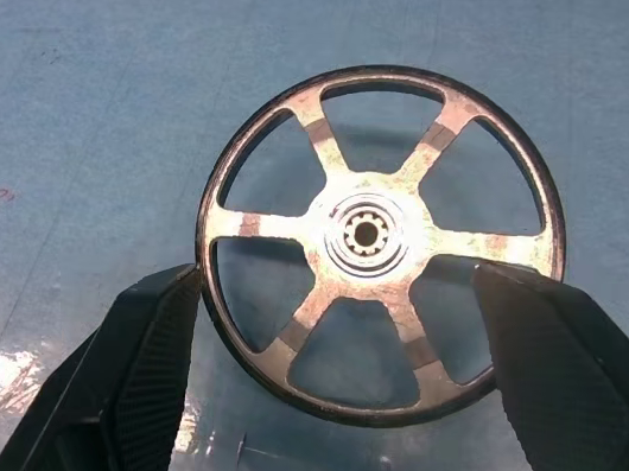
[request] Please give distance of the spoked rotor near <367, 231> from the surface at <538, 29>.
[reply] approximately 5 in
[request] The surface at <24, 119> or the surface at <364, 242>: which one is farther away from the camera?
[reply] the surface at <24, 119>
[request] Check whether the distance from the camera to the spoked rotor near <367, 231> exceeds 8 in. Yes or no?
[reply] no
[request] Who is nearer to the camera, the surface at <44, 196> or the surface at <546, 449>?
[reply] the surface at <546, 449>
